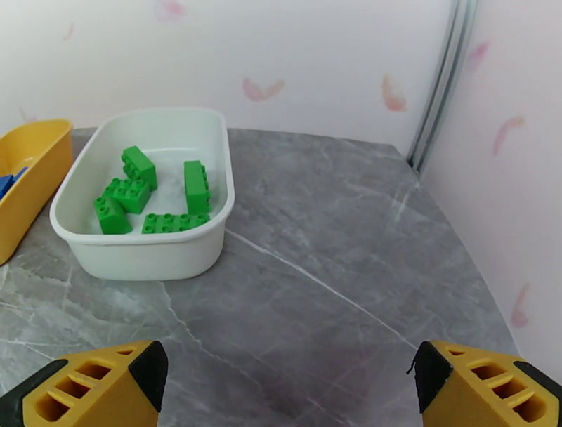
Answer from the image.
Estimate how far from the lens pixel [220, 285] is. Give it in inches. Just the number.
9.4
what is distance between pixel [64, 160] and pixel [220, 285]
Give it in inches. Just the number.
10.6
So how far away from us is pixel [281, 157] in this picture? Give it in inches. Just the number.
16.5
